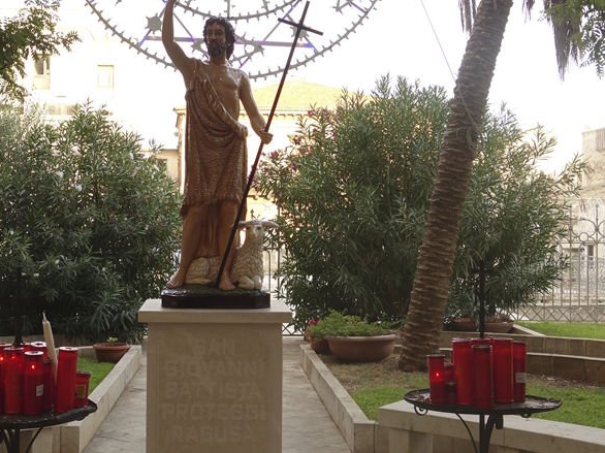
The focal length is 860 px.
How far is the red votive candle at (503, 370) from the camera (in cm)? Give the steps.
Edges: (501, 337), (504, 403)
Physical size ≈ 28.7 cm
Size in the image = √((504 - 501)² + (403 - 337)²) = 66 px
Depth = focal length · physical size / size in the image = 860 · 28.7 / 66 = 374.0 cm
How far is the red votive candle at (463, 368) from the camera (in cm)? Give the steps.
Edges: (461, 339), (463, 405)
Physical size ≈ 28.5 cm
Size in the image = √((463 - 461)² + (405 - 339)²) = 66 px
Depth = focal length · physical size / size in the image = 860 · 28.5 / 66 = 371.4 cm
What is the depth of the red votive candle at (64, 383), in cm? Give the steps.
Edges: (68, 347), (63, 412)
Physical size ≈ 28.7 cm
Size in the image = √((68 - 63)² + (412 - 347)²) = 65 px
Depth = focal length · physical size / size in the image = 860 · 28.7 / 65 = 379.7 cm
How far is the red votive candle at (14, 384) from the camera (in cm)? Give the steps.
Edges: (14, 345), (12, 414)
Physical size ≈ 29.5 cm
Size in the image = √((14 - 12)² + (414 - 345)²) = 69 px
Depth = focal length · physical size / size in the image = 860 · 29.5 / 69 = 367.7 cm
